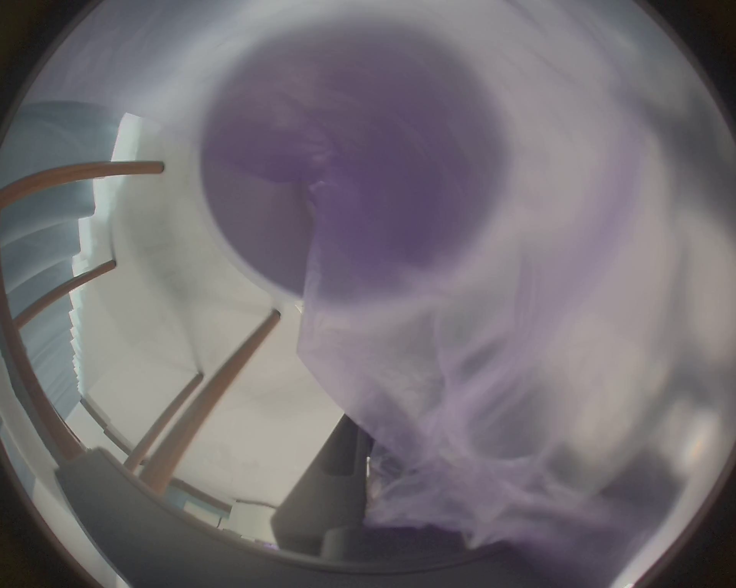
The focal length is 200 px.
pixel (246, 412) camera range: 20.9 inches.
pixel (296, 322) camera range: 16.1 inches.
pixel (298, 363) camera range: 17.7 inches.
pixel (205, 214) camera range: 4.2 inches.
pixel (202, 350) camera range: 17.4 inches.
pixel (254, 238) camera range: 5.5 inches.
